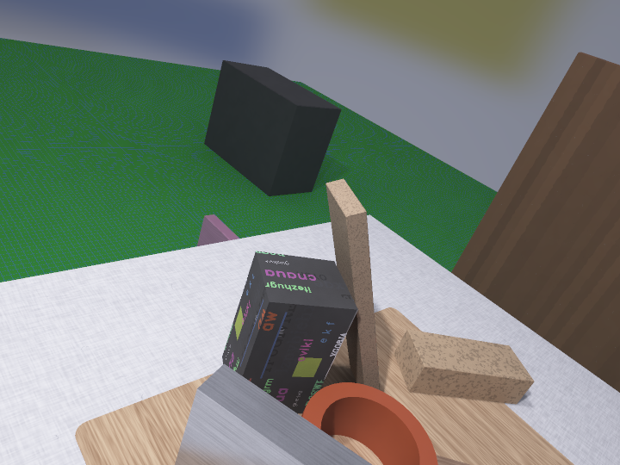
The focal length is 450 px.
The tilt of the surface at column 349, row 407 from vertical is 0°.
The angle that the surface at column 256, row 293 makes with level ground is 90°.
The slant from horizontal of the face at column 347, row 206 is 27°.
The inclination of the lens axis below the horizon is 27°.
